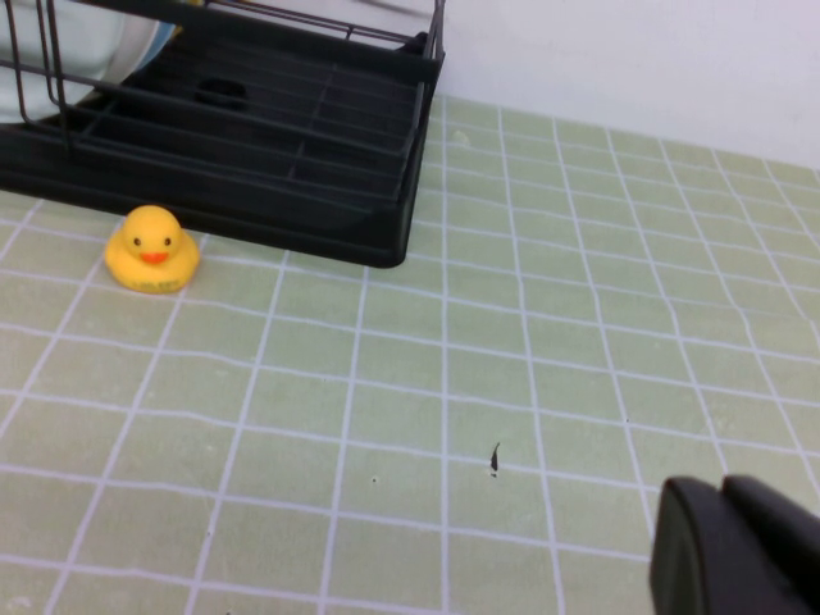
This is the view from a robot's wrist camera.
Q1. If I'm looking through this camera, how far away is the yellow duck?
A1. 40.3 cm

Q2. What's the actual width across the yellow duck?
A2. 4.3 cm

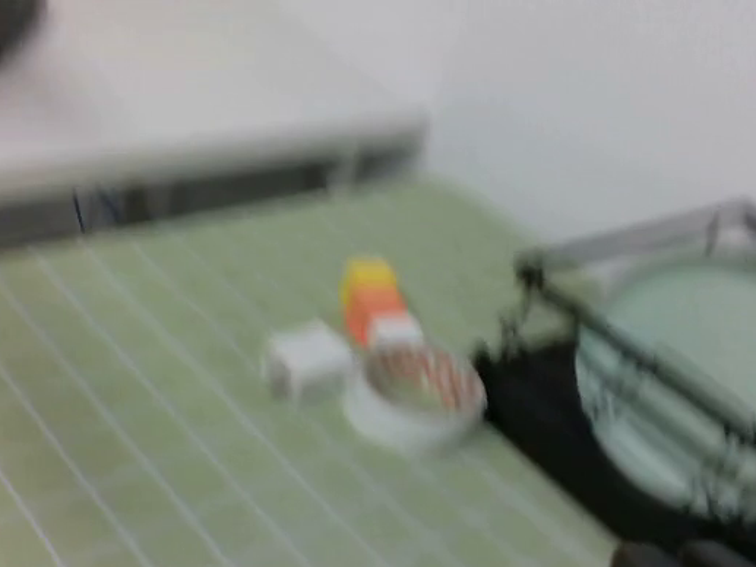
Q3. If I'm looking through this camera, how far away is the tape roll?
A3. 65.1 cm

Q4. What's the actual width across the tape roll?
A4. 9.8 cm

